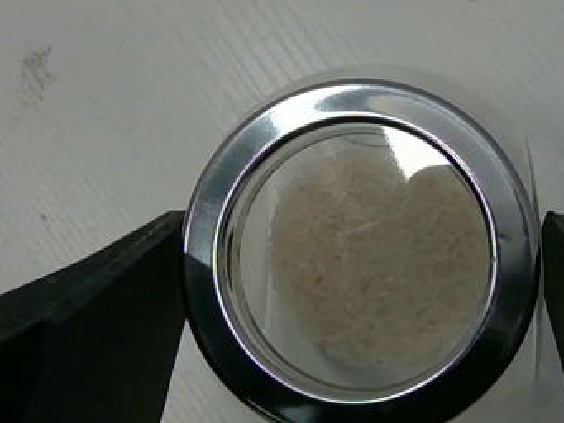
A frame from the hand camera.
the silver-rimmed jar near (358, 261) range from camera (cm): 22.4
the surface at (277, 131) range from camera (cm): 12.7
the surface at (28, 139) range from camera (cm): 25.2
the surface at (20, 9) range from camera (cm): 25.7
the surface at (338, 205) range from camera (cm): 22.7
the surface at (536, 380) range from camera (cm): 21.1
